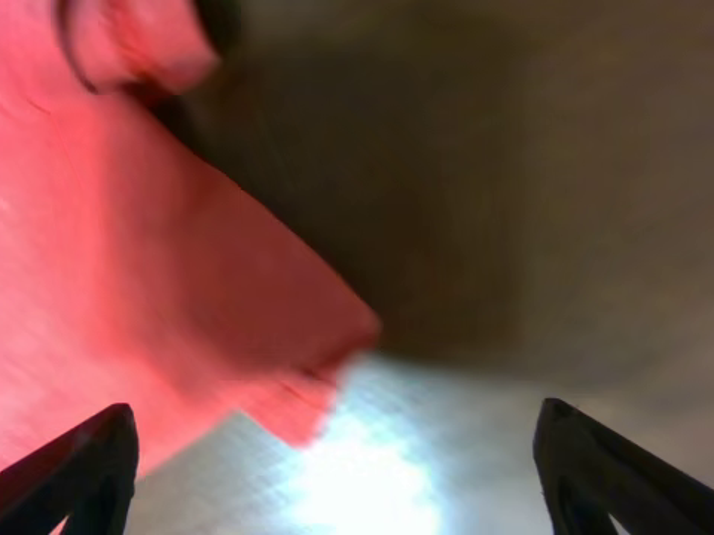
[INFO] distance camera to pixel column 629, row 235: 121 mm.
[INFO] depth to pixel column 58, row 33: 117 mm.
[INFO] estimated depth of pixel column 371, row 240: 125 mm.
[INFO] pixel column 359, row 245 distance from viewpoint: 125 mm.
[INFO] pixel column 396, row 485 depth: 131 mm.
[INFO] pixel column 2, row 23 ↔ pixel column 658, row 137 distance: 168 mm.
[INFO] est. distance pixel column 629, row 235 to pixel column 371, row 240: 63 mm.
